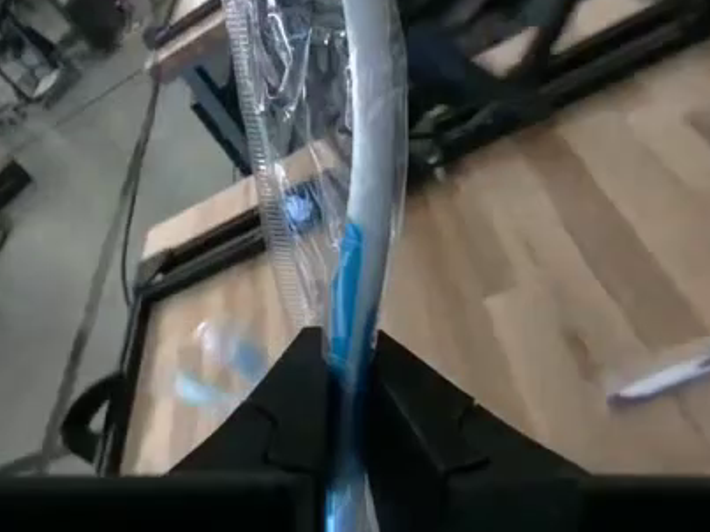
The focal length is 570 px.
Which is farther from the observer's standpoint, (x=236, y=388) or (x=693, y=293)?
(x=236, y=388)

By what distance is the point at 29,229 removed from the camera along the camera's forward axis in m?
3.382

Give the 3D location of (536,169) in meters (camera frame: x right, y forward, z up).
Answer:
(0.176, 0.577, 0.094)

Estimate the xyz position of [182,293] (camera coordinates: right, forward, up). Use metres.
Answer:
(-0.223, 0.718, -0.035)

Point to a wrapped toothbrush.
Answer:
[340, 173]

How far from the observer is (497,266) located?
0.522 metres

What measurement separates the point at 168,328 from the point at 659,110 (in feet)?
1.876

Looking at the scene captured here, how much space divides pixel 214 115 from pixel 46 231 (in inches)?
83.07

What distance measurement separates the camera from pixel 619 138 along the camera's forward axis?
0.553 metres

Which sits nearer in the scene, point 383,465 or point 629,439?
point 383,465

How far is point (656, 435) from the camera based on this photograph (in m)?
0.379

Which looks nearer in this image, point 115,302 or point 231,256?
point 231,256

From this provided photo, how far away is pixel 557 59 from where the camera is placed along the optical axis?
0.637 meters

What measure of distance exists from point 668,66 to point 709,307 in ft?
0.943

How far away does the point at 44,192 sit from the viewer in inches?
143.44

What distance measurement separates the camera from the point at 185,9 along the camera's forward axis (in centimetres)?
163.0

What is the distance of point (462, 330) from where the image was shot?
0.495 meters

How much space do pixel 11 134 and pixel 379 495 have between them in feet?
17.017
